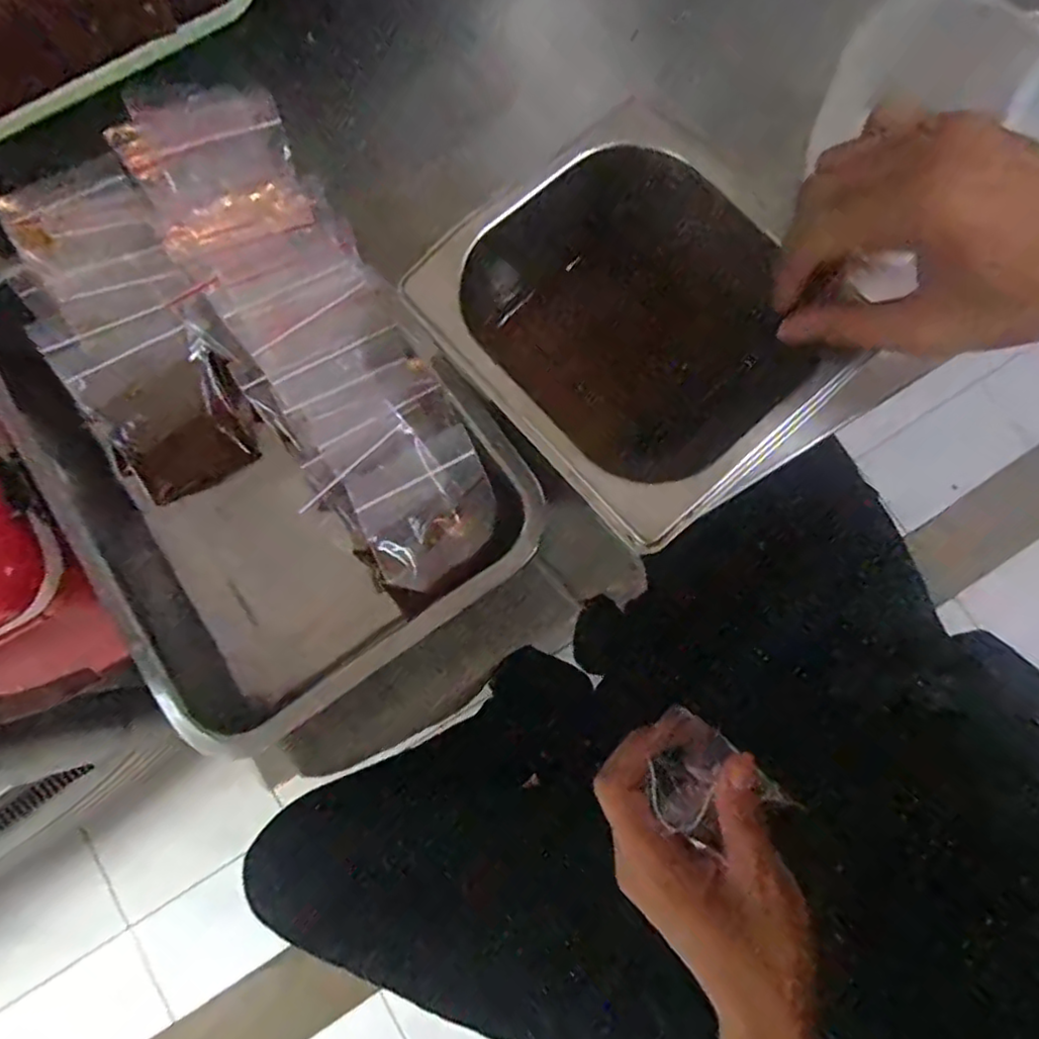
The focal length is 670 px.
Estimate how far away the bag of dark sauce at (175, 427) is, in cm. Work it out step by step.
Edge pixels: (115, 466), (233, 358)
True size ≈ 9.0 cm
Size in the image = √((233 - 115)² + (466 - 358)²) = 160 px
Depth = focal length · true size / size in the image = 670 · 9.0 / 160 = 37.7 cm
